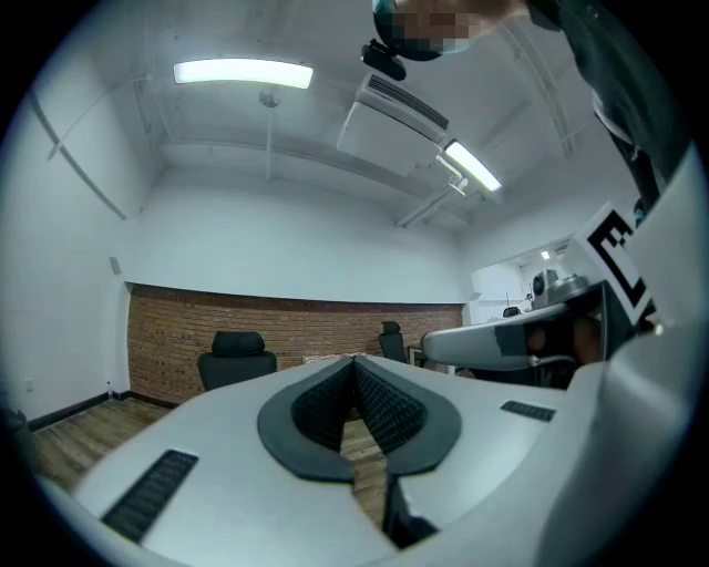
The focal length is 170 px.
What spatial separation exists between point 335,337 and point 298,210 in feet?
5.49

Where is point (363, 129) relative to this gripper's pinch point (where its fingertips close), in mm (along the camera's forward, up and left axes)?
(1061, 1363, -113)

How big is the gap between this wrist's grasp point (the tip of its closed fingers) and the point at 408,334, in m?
2.61

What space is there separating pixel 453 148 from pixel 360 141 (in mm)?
984

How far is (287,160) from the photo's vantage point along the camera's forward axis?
1766mm

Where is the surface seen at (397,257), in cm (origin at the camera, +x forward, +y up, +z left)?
(251.1, 32.3, -72.5)

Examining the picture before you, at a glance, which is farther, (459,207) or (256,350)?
(459,207)

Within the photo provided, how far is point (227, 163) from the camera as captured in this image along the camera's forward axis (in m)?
1.63

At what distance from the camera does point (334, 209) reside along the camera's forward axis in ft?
7.37

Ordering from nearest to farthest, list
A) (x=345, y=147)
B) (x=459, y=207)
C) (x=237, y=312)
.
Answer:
(x=345, y=147) → (x=237, y=312) → (x=459, y=207)

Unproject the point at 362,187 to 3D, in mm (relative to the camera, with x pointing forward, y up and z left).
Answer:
(2311, 1356, -190)

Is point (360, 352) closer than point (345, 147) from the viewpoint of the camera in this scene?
No

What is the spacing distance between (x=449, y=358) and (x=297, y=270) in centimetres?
188.9

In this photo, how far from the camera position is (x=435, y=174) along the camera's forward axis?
2148 mm

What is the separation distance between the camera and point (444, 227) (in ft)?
10.68

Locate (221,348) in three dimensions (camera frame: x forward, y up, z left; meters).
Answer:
(0.828, -0.429, 0.789)

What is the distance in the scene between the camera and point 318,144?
66.17 inches

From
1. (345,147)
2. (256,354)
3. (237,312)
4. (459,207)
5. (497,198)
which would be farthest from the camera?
(459,207)

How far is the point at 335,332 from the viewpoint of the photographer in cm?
200.8

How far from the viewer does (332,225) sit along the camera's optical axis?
218.2cm

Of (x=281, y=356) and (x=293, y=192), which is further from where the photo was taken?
(x=293, y=192)

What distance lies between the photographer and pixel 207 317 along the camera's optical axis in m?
1.46

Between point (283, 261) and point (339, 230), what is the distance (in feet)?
2.82

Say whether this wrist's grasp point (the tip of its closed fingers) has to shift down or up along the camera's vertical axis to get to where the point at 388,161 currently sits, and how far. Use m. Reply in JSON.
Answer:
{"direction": "up", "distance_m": 1.265}

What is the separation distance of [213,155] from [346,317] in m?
2.73

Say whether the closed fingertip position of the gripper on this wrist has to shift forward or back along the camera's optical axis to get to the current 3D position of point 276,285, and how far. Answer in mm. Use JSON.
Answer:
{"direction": "forward", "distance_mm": 1625}

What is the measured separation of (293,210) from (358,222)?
927 mm
